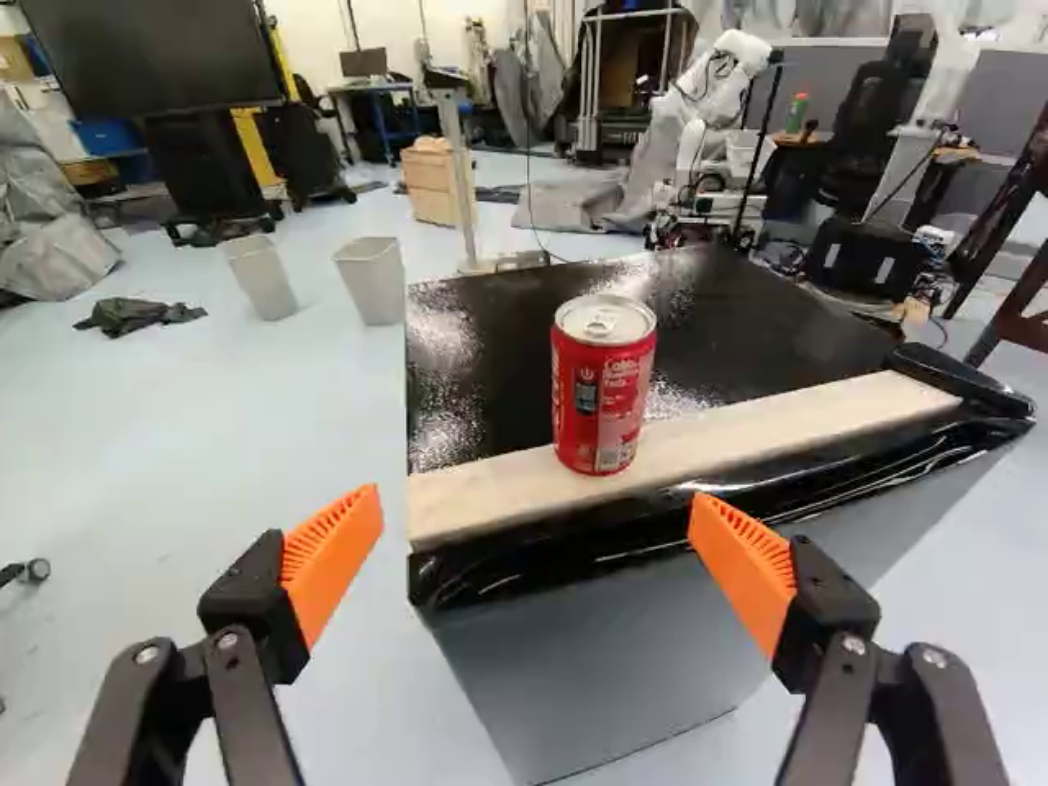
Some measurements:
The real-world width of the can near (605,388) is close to five centimetres.
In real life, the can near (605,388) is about eleven centimetres long.
